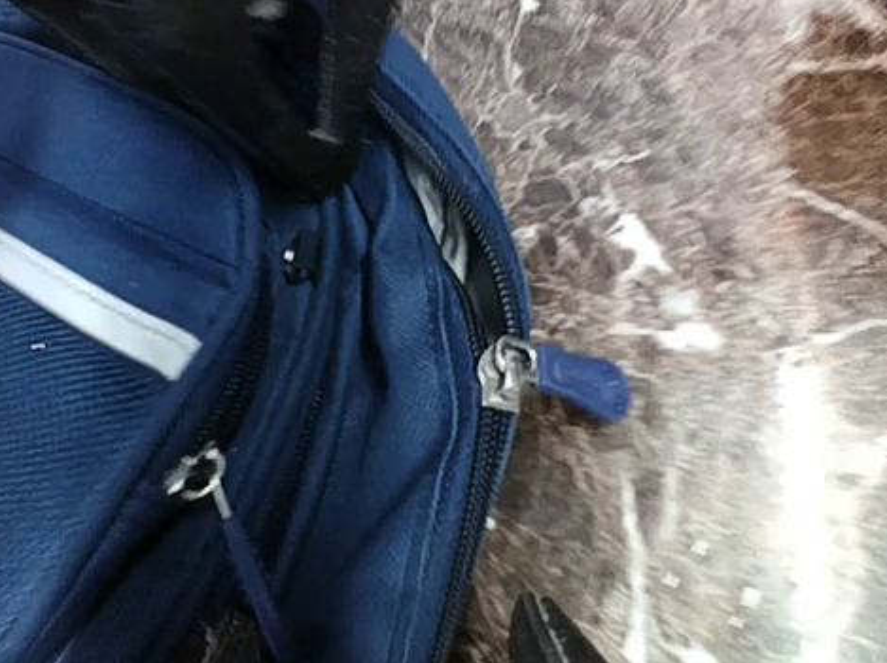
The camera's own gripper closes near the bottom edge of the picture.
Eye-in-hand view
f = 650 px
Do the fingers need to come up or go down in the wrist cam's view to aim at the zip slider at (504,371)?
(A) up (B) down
A
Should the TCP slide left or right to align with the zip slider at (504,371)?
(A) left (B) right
B
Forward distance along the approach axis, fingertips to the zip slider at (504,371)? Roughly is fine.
5 cm
